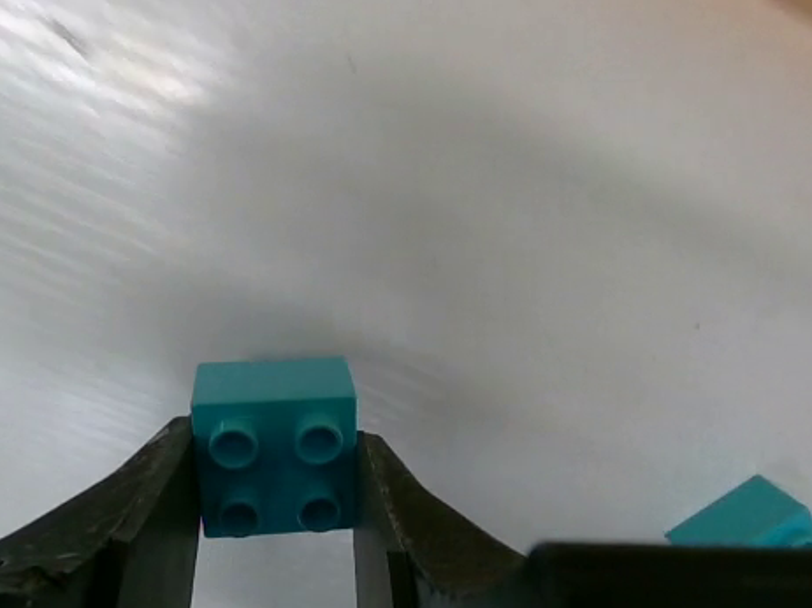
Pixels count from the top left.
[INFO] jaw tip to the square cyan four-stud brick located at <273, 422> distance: 1.3 cm
